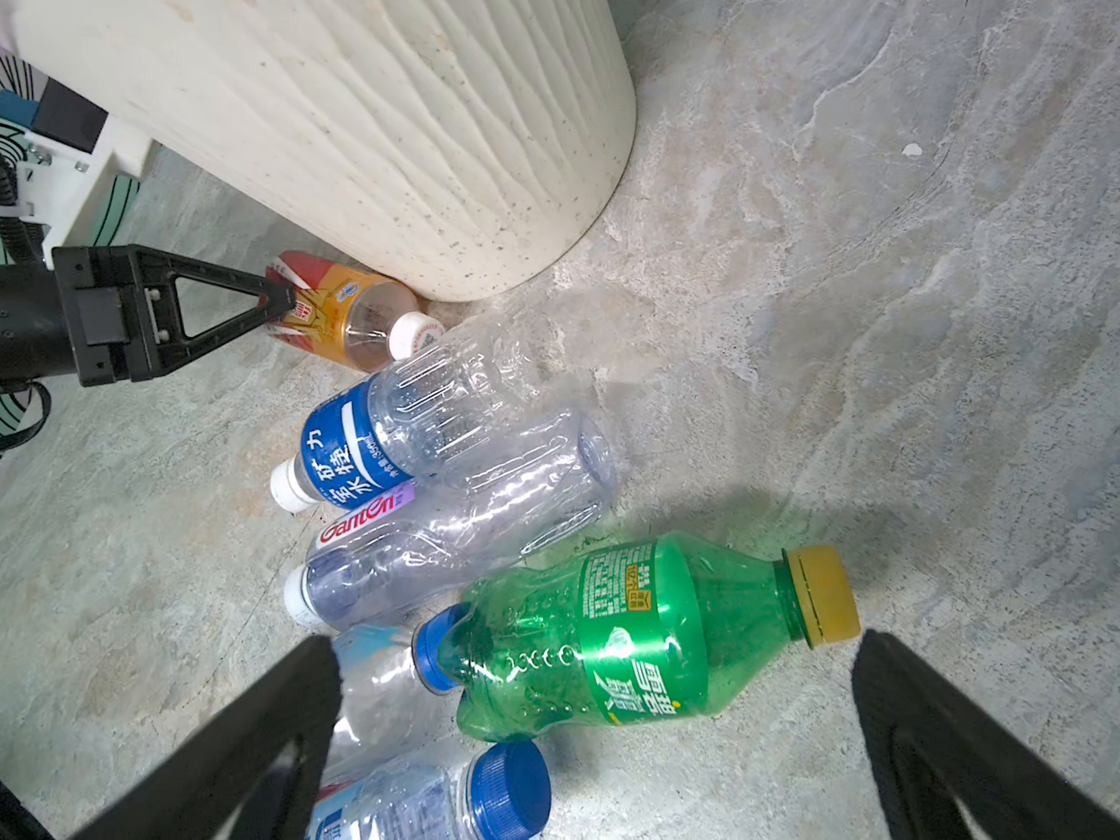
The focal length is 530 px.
Lengthwise, the green bottle at x=627, y=635 comes in at around 18 centimetres.
